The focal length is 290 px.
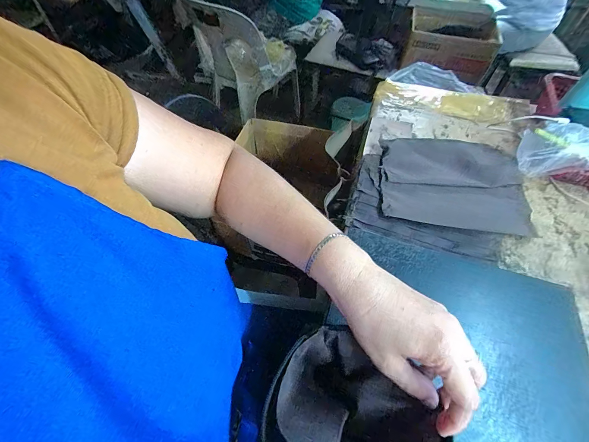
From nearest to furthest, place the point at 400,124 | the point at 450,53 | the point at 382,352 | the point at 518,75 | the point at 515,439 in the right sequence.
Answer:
1. the point at 382,352
2. the point at 515,439
3. the point at 400,124
4. the point at 450,53
5. the point at 518,75

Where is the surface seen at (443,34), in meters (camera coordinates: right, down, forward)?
(0.622, -0.777, 1.210)

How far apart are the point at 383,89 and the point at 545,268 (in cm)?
49.2

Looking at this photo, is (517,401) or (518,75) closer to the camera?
(517,401)

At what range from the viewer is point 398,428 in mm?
238

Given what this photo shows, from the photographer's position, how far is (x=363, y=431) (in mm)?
242

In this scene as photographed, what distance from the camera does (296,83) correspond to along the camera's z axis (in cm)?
183.0

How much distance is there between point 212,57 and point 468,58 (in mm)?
1245

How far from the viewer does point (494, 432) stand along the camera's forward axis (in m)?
0.293

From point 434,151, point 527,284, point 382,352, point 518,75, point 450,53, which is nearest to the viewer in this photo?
point 382,352

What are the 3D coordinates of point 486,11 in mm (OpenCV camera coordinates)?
(877, -956, 1326)

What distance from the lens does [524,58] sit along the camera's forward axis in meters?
1.610

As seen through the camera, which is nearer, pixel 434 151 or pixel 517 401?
pixel 517 401

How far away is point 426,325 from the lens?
8.24 inches

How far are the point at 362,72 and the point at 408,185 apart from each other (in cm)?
112.8

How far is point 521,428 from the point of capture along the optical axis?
0.972 ft

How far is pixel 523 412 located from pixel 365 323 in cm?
23.7

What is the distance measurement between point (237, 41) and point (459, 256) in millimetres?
1465

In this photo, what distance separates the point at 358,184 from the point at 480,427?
34.2 cm

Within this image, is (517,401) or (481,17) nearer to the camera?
(517,401)

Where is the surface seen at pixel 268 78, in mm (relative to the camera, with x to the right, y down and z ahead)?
(-139, -753, 1537)

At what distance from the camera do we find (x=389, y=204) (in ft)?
1.499

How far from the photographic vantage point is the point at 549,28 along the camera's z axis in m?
1.495
